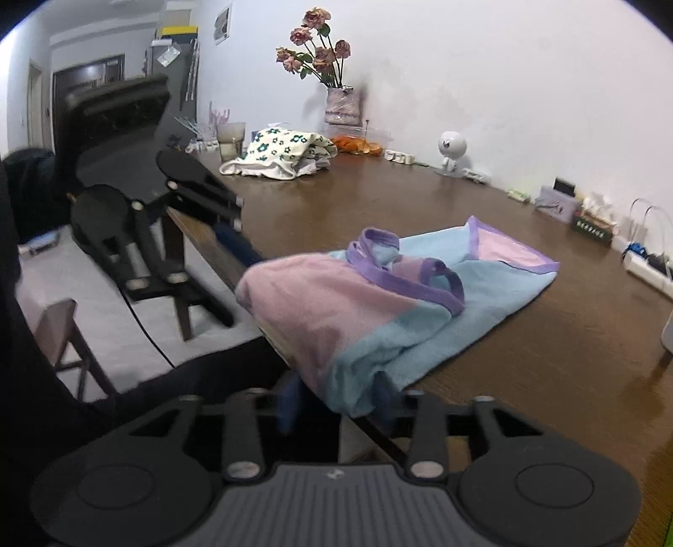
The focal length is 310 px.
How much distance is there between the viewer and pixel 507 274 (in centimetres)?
28.0

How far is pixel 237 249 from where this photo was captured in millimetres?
228

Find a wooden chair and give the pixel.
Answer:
[63, 337]

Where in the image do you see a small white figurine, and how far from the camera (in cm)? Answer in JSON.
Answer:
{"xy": [450, 152], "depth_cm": 74.5}

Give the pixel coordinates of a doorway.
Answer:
(85,74)

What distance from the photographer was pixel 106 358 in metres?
0.972

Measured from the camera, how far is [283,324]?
0.602 ft

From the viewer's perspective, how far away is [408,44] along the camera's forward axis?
76.6cm

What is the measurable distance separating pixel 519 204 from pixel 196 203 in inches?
27.08

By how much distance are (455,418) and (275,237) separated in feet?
0.970

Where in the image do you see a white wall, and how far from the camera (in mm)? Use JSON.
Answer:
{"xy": [505, 84], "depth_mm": 614}

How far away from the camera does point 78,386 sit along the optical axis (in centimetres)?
69.0

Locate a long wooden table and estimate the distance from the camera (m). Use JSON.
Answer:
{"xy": [421, 202], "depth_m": 0.504}

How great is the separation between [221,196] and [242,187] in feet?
1.049

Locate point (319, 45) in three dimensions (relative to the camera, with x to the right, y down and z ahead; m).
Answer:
(-0.078, -1.027, 0.939)

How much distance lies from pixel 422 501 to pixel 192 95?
3148 mm

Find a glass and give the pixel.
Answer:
(230, 141)

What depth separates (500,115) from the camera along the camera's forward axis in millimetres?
673

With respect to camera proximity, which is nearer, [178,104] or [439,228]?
[439,228]

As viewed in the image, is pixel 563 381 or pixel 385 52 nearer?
pixel 563 381

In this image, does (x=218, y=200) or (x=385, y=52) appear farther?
(x=385, y=52)

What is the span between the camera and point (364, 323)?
180 millimetres

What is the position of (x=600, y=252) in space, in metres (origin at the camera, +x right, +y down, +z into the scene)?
(0.505, -0.096, 0.445)
